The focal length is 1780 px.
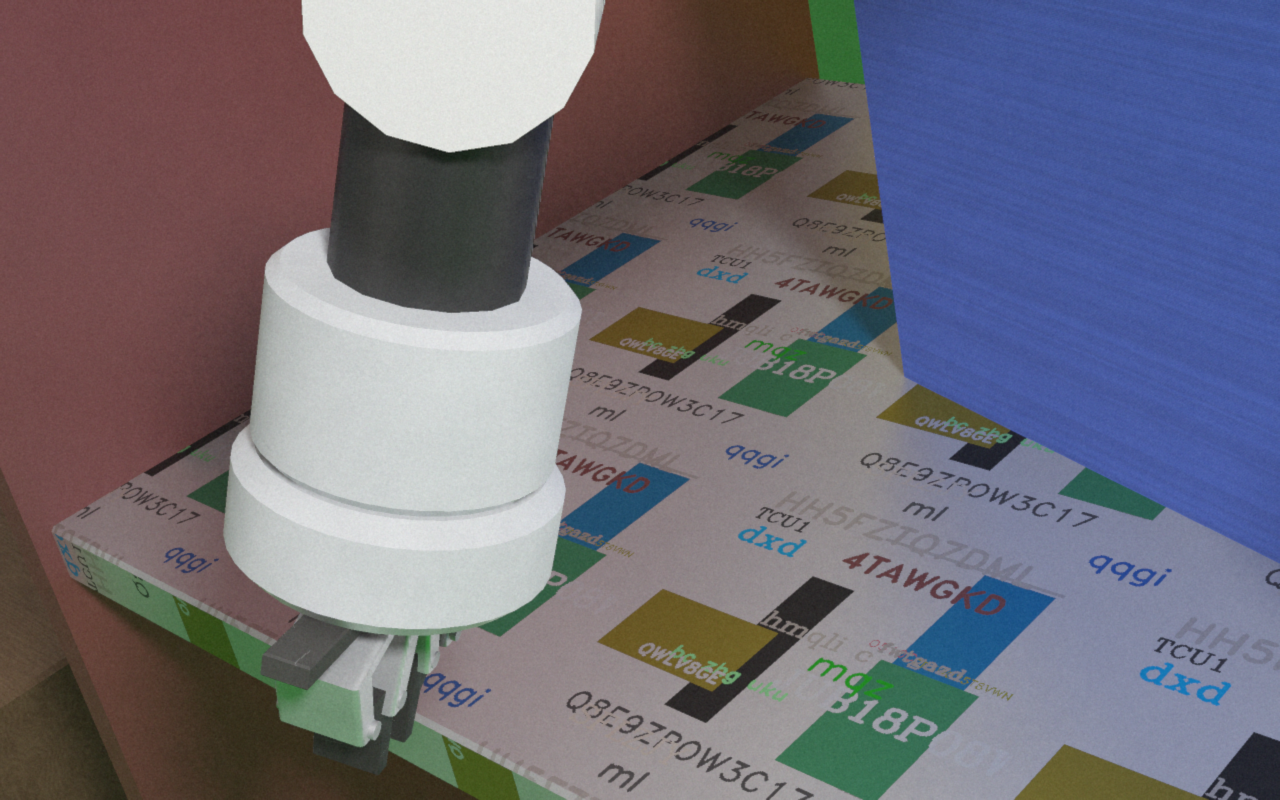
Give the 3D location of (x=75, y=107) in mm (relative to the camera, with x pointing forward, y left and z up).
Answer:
(792, 251, 130)

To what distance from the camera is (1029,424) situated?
0.731 meters

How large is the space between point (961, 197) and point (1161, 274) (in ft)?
0.346

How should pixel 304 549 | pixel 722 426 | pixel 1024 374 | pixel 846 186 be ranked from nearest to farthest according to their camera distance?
1. pixel 304 549
2. pixel 1024 374
3. pixel 722 426
4. pixel 846 186

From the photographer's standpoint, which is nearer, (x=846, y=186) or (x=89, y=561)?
(x=89, y=561)

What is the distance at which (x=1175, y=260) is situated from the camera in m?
0.616

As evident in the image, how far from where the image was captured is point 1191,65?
0.572 m

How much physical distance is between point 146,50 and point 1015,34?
1.311 feet

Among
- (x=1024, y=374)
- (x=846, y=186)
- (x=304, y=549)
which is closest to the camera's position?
(x=304, y=549)

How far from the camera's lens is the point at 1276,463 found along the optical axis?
0.614 metres

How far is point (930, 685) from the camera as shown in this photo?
613 mm

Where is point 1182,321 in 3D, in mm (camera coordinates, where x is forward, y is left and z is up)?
(626, -191, 28)

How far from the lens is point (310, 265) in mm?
394

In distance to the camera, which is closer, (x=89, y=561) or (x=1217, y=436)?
(x=1217, y=436)

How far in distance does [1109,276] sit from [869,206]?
0.325 m

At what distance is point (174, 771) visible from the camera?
2.983ft

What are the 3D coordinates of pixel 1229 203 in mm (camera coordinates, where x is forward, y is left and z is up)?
(583, -193, 64)

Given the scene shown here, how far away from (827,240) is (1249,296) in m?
0.365

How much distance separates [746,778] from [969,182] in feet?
0.838

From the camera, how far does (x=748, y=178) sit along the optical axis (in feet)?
3.386

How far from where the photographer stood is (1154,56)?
0.585m

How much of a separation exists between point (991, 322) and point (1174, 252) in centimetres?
11.9
